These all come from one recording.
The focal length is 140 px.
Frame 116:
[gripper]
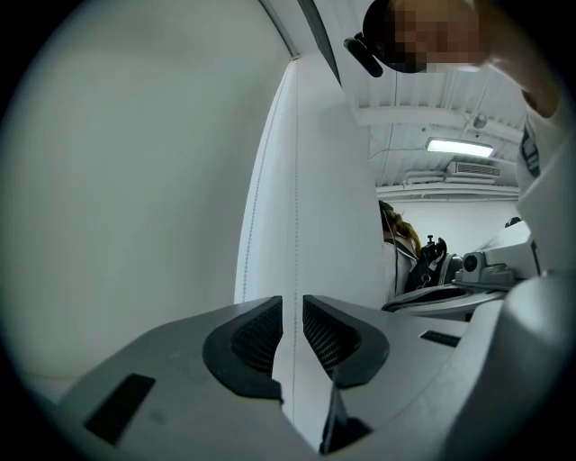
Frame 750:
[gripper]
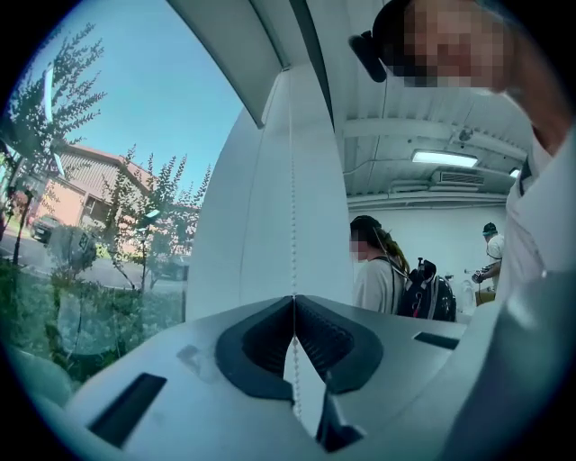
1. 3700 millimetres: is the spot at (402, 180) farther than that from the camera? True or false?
False
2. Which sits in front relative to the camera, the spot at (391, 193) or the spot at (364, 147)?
The spot at (364, 147) is closer to the camera.
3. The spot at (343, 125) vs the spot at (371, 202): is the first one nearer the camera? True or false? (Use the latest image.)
True
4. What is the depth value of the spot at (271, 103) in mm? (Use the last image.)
435 millimetres, roughly.
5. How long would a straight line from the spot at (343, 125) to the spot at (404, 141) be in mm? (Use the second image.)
Best guess: 948 millimetres.
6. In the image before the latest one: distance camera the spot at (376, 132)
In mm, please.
Estimated at 1293 millimetres.
